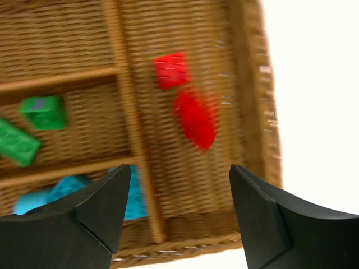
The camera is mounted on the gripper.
L/R of the tray at column 253, row 84 w.r.t. gripper:
right
the tray at column 253, row 84 camera range:
0.203 m
